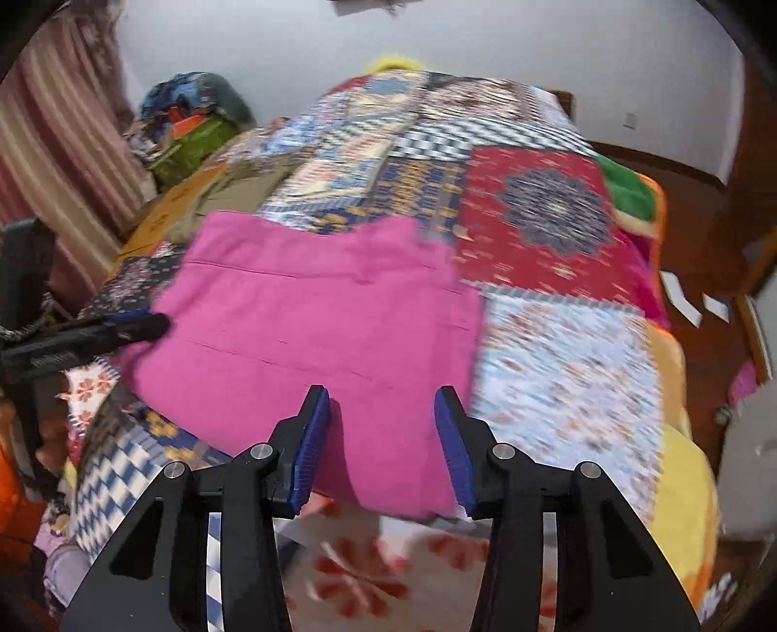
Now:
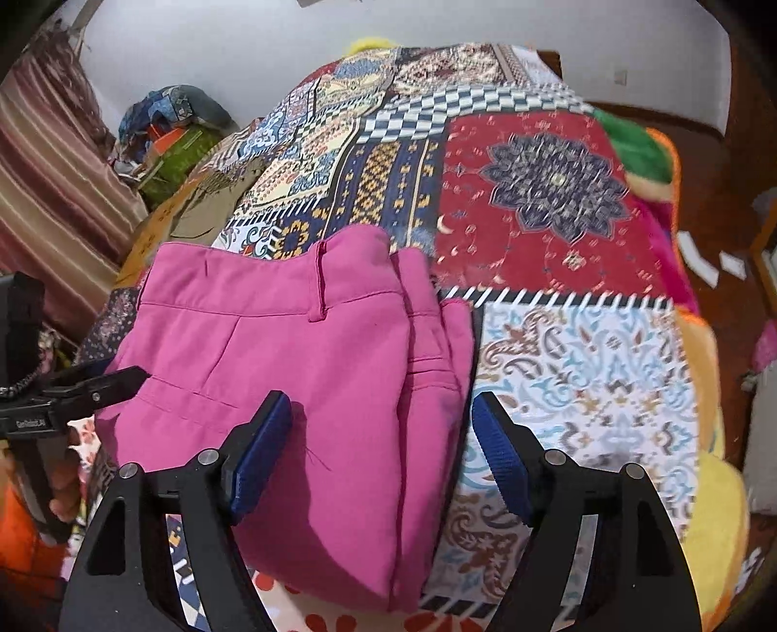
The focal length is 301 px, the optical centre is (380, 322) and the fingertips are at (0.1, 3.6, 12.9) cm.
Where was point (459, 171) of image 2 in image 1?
[478, 192]
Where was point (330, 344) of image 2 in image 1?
[376, 302]
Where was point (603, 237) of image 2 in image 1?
[592, 257]
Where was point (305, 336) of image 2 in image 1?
[354, 294]
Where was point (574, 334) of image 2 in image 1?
[562, 324]
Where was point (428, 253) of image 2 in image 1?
[450, 253]
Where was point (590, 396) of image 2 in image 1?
[575, 368]
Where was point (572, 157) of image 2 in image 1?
[573, 192]
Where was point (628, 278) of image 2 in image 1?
[609, 291]
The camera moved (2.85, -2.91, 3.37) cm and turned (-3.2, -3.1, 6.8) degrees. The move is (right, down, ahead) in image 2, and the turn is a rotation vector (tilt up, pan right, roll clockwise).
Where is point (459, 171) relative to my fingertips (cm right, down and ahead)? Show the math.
Same point in image 1: (478, 192)
Lens distortion: too large to triangulate
Depth by eye: about 20.4 cm
Right of the camera: about 6.1 cm
Down from the camera: about -11.5 cm
Offset = (right, down, depth) - fingertips = (6.1, -11.5, 20.4) - (0.1, 3.6, 12.9) = (6.0, -15.1, 7.5) cm
Is that point where the fingertips would close? no
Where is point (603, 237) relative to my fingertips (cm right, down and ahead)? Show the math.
Same point in image 1: (592, 257)
Lens distortion: too large to triangulate
Depth by eye: about 15.2 cm
Right of the camera: about 14.8 cm
Down from the camera: about -5.6 cm
Offset = (right, down, depth) - fingertips = (14.8, -5.6, 15.2) - (0.1, 3.6, 12.9) = (14.7, -9.2, 2.3) cm
Is that point where the fingertips would close? no
